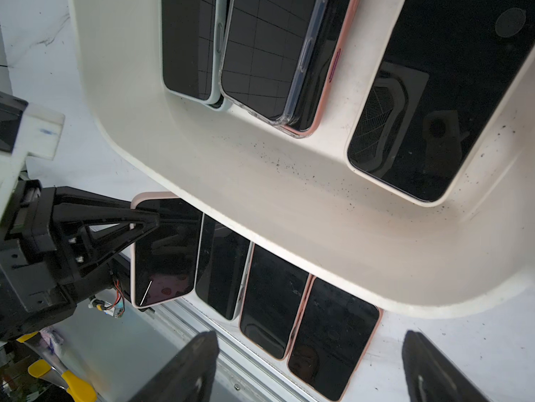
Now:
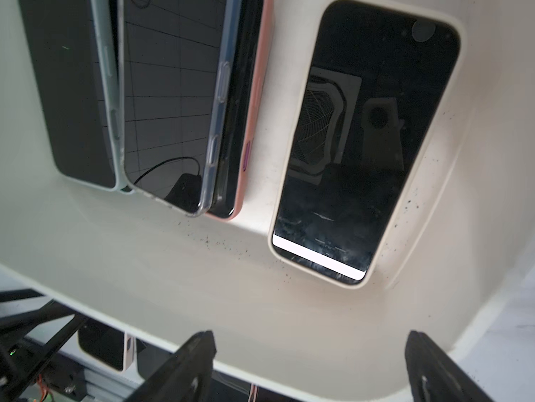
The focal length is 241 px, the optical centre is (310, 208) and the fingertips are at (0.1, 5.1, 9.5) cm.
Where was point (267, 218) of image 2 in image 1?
[339, 143]
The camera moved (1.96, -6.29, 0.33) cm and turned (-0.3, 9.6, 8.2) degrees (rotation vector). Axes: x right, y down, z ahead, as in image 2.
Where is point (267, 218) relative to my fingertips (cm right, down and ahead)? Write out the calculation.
Match in image 1: (339, 143)
Lens distortion: small
With the camera's turn undone = (339, 143) rotated by (0.3, -9.6, -8.2) degrees = (289, 141)
Parallax in y = 141 - 218 = -77 px
Pixels from centre = 141 - 208 = -67 px
Depth = (focal length * move down - pixels from centre * move ahead) / parallax = (241 * (-6.29) - (-67) * 0.33) / (-77) = (-1515.89 - (-22.11)) / (-77) = -1493.78 / (-77) = 19.4 cm
Right of the camera = (x - centre x) * depth / focal length = (267 - 310) * 19.4 / 241 = -3.5 cm
Down from the camera = (y - centre y) * depth / focal length = (218 - 208) * 19.4 / 241 = 0.8 cm
Offset = (right, down, depth) - fingertips = (-3.5, 0.8, 19.4) - (0.1, 5.1, 9.5) = (-3.6, -4.3, 9.9) cm
Is that point where the fingertips would close? no
